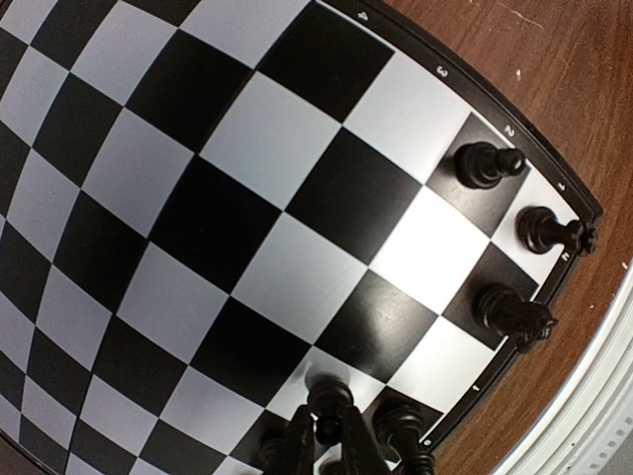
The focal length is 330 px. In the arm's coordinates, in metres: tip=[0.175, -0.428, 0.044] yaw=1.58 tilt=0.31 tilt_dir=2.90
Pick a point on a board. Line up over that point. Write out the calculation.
Board: pixel (240, 222)
Going straight down, the gripper lands at: (329, 419)
Gap right in the picture ≈ -0.025 m
Gap up in the picture ≈ 0.059 m
Picture right, in the arm's axes = (cos(yaw), sin(yaw)) = (cos(1.58), sin(1.58)) = (-0.009, 1.000)
Picture up, in the arm's axes = (-sin(yaw), cos(yaw)) = (-1.000, -0.009)
Move = gap right × picture right + gap up × picture up = -0.025 × (-0.009, 1.000) + 0.059 × (-1.000, -0.009) = (-0.059, -0.026) m
New position = tip + move = (0.175, -0.428) + (-0.059, -0.026) = (0.116, -0.454) m
Distance to move = √((-0.059)² + (-0.026)²) = 0.064 m
Lined up before the move (within 0.02 m)? 0.064 ≥ 0.02, so no
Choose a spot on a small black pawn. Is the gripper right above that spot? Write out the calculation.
Small black pawn: pixel (482, 163)
Going straight down, the gripper lands at: (329, 419)
Gap right in the picture ≈ 0.048 m
Gap up in the picture ≈ 0.079 m
Picture right, in the arm's axes = (cos(yaw), sin(yaw)) = (cos(1.58), sin(1.58)) = (-0.009, 1.000)
Picture up, in the arm's axes = (-sin(yaw), cos(yaw)) = (-1.000, -0.009)
Move = gap right × picture right + gap up × picture up = 0.048 × (-0.009, 1.000) + 0.079 × (-1.000, -0.009) = (-0.079, 0.047) m
New position = tip + move = (0.175, -0.428) + (-0.079, 0.047) = (0.096, -0.381) m
Distance to move = √((-0.079)² + 0.047²) = 0.092 m
Lined up (within 0.02 m)? 0.092 ≥ 0.02, so no
